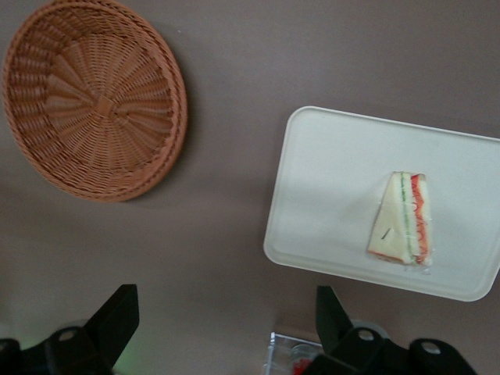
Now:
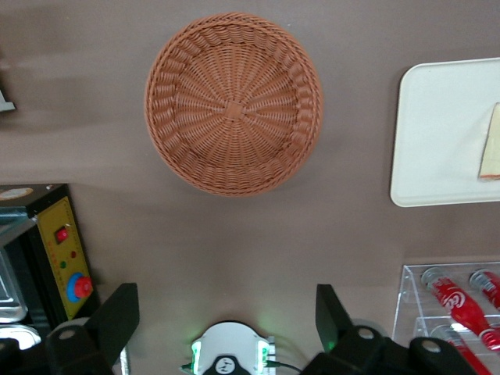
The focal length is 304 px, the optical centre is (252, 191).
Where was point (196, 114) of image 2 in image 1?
[67, 101]
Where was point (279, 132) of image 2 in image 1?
[149, 142]
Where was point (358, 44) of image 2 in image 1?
[250, 69]
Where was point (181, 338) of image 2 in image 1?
hidden
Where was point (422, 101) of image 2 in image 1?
[311, 149]
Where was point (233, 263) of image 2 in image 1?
[86, 276]
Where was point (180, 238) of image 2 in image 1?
[35, 232]
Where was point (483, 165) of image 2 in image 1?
[372, 239]
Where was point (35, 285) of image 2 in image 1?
out of view
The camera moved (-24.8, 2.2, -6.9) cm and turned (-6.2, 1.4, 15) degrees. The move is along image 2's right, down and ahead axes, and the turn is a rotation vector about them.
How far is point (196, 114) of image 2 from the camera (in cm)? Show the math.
In image 1: (67, 101)
Lens distortion: small
Without the rotation = (67, 101) rotated by (6.2, -1.4, -15) degrees = (29, 118)
Disparity in x = 29 - 196 = -167 px
Pixels from centre = 29 - 252 = -223 px
Depth = (focal length * move right - pixels from centre * move ahead) / disparity = (304 * (-24.8) - (-223) * (-6.9)) / (-167) = (-7539.2 - 1538.7) / (-167) = -9077.9 / (-167) = 54.4 cm
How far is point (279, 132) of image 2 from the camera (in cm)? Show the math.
In image 1: (149, 142)
Lens distortion: small
Without the rotation = (149, 142) rotated by (6.2, -1.4, -15) degrees = (125, 138)
Disparity in x = 125 - 279 = -154 px
Pixels from centre = 125 - 252 = -127 px
Depth = (focal length * move right - pixels from centre * move ahead) / disparity = (304 * (-24.8) - (-127) * (-6.9)) / (-154) = (-7539.2 - 876.3) / (-154) = -8415.5 / (-154) = 54.6 cm
